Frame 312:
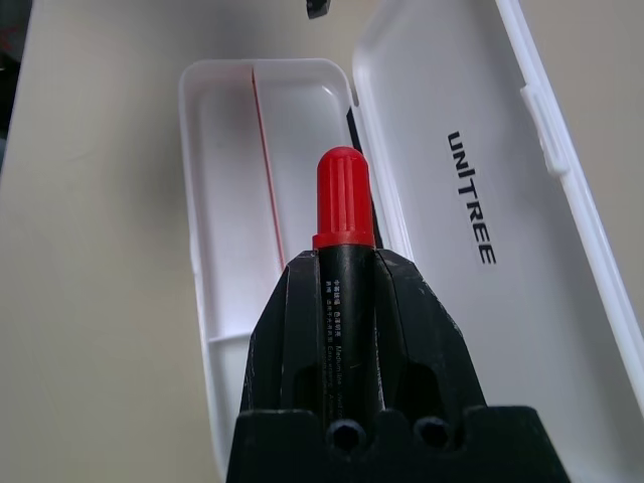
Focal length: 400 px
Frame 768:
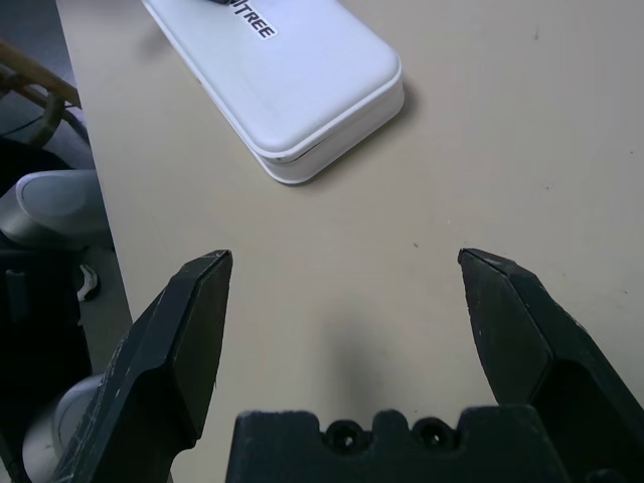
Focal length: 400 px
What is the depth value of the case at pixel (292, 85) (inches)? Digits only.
8.0
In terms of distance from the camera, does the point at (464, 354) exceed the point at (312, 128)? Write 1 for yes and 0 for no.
0
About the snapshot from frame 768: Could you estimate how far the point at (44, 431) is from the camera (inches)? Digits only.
11.7
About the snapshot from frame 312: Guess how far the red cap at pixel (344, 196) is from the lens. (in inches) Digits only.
4.9
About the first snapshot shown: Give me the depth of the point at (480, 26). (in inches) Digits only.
5.4
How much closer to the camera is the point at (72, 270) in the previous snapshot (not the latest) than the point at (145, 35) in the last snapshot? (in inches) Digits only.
4.3
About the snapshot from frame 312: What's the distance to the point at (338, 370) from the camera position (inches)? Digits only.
4.2
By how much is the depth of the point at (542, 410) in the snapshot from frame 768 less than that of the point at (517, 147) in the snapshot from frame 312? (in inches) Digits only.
1.8
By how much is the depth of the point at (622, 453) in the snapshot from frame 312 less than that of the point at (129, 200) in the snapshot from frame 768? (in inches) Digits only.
5.0
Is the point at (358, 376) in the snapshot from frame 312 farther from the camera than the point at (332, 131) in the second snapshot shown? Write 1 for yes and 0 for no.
0
